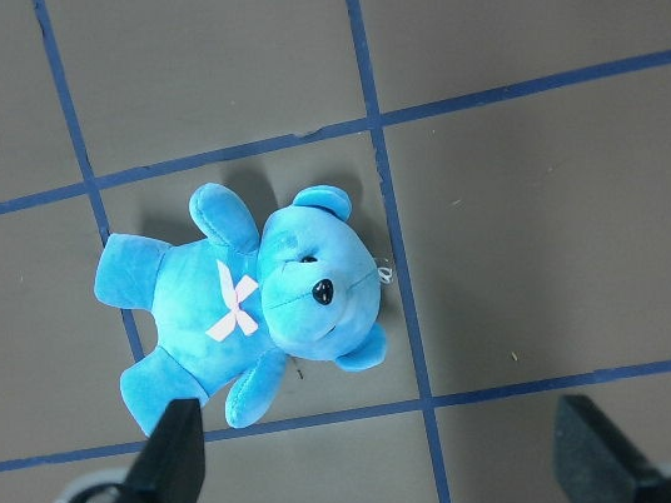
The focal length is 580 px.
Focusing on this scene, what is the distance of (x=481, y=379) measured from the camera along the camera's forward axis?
18.36 inches

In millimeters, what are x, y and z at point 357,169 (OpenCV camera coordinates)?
(17, -64, 455)

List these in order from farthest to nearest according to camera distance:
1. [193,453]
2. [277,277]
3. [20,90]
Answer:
[20,90] → [277,277] → [193,453]

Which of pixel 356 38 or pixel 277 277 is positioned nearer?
pixel 277 277

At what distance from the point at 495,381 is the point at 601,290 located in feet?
0.355

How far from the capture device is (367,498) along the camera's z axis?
48.7 cm

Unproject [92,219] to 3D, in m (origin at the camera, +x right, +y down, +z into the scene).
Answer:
(-0.202, -0.026, 0.481)

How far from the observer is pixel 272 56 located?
451 millimetres

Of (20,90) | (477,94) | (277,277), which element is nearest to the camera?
(277,277)

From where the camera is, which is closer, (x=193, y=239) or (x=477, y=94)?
(x=477, y=94)

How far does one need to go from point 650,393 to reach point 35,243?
517 mm

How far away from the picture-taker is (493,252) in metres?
0.453

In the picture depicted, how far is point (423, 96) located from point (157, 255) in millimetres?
235

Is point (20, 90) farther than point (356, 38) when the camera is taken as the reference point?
Yes

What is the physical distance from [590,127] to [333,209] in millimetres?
201

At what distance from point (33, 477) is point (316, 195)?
1.203 feet

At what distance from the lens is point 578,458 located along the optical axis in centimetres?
12.7

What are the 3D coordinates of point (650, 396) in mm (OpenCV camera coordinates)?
(249, 114, 455)

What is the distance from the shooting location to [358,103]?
0.449 m

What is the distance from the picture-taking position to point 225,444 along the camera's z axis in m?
0.494

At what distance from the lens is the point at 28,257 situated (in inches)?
19.30

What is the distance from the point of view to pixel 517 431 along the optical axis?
468 millimetres

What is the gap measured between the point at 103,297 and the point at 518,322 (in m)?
0.323
